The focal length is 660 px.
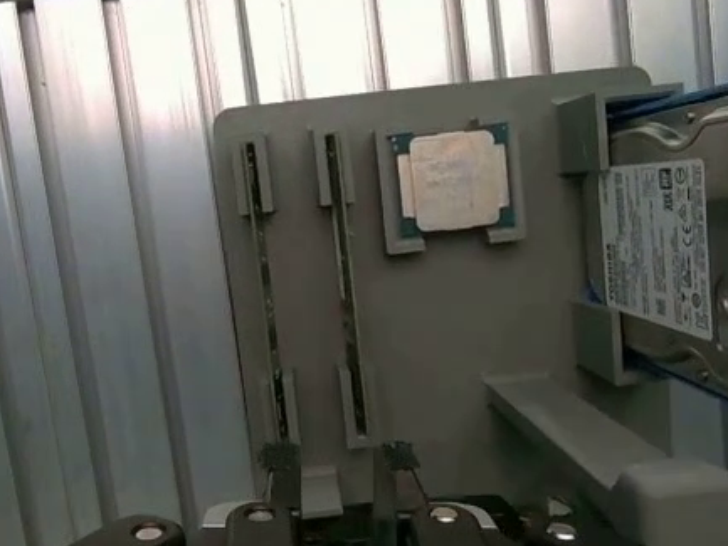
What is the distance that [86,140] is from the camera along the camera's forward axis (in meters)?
0.30

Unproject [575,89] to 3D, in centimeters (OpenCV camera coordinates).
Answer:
(10.0, -8.7, 32.1)

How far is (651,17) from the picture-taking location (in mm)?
332

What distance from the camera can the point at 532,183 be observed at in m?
0.32

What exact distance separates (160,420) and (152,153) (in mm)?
131

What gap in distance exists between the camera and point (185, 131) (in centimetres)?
31.1

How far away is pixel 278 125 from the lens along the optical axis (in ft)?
1.00

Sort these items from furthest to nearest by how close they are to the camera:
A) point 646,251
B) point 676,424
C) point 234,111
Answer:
point 676,424, point 234,111, point 646,251

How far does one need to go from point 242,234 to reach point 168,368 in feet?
0.25

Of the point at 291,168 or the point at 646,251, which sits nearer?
the point at 646,251

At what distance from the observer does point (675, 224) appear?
0.812 ft

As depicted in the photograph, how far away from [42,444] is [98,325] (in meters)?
0.07

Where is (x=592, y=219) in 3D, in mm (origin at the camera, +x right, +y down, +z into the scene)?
(104, -25, 312)

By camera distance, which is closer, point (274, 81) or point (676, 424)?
point (274, 81)

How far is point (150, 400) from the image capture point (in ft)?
1.05

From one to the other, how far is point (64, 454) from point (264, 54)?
220mm

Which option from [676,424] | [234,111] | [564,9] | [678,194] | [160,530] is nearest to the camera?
[160,530]

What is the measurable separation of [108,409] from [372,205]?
164mm

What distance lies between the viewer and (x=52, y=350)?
0.31 metres

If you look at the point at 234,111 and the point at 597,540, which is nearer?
the point at 597,540

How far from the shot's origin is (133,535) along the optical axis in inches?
3.78

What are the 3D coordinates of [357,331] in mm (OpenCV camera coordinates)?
(-4, 26, 299)

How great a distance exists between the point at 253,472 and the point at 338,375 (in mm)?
68
